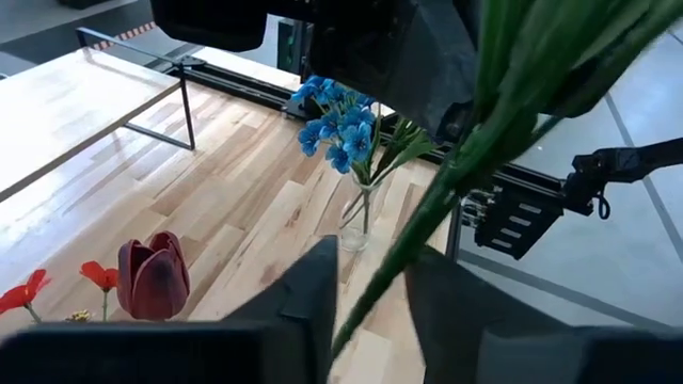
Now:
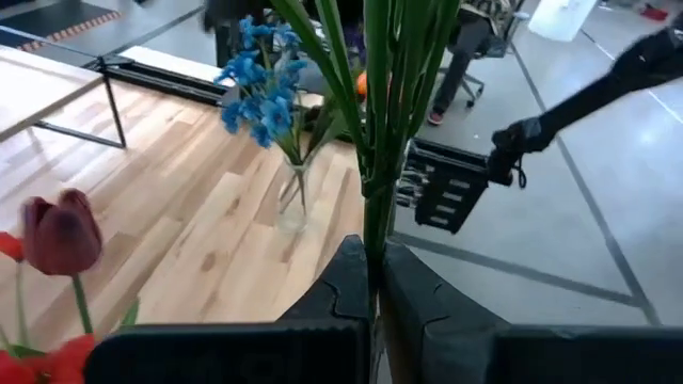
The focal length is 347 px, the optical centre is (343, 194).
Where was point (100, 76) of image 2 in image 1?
[178, 81]
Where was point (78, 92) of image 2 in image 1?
[158, 97]
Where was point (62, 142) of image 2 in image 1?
[139, 141]
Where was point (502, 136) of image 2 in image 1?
[586, 161]
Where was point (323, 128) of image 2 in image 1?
[398, 148]
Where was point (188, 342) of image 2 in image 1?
on the gripper
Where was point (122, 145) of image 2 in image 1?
[191, 147]
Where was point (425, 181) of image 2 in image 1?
[490, 202]
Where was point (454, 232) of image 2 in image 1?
[517, 257]
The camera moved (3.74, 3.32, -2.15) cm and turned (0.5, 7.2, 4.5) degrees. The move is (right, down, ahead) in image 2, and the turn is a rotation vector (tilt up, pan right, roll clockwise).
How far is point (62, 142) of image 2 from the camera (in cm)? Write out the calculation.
In image 1: (139, 141)
Lens distortion: small
With the camera's turn undone = (139, 141) rotated by (-0.5, -7.2, -4.5) degrees = (72, 159)
Shift in y = 159 - 142 = 17 px
Pixels from centre = 159 - 194 = -35 px
Depth = (focal length * move down - pixels from centre * move ahead) / shift = (347 * 3.32 - (-35) * (-2.15)) / 17 = (1152.04 - 75.25) / 17 = 1076.79 / 17 = 63.3 cm
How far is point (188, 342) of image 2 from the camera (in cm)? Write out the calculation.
In image 1: it moves with the camera, so can't triangulate
Depth by eye ~ 3.4 cm
